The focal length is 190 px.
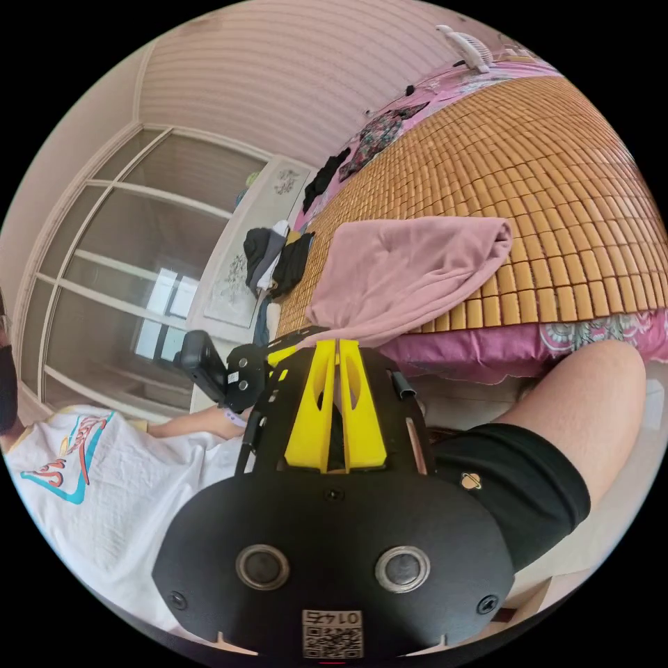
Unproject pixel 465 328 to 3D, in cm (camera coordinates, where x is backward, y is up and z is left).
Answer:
(-26.7, 1.9, -20.6)

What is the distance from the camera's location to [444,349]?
0.31m

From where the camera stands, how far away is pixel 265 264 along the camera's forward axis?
104.3cm

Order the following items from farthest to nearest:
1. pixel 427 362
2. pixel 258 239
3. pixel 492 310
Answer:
pixel 258 239
pixel 427 362
pixel 492 310

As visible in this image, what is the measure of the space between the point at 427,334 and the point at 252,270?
1.09 m

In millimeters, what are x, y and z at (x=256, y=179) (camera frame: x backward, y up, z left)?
(-1562, 1719, 837)

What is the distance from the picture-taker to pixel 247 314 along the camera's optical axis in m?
1.48

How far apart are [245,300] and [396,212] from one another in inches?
53.07

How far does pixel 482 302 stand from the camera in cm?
24.5

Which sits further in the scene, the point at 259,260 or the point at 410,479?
the point at 259,260

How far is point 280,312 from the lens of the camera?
4.010 feet

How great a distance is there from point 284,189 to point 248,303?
1.34 m

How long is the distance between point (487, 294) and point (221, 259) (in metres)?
1.78

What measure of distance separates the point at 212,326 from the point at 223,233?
33.35 inches

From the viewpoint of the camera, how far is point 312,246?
42.62 inches

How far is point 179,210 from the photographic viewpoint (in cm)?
129.6

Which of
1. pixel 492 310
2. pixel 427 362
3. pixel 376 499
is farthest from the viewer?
pixel 427 362

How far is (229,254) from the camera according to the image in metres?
1.44

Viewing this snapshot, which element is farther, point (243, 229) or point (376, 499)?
point (243, 229)

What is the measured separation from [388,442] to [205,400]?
5.964 feet

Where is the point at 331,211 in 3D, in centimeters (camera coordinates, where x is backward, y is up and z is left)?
(-100.7, 75.7, 1.9)

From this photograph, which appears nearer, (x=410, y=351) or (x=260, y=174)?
(x=410, y=351)

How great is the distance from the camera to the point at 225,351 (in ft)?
4.92
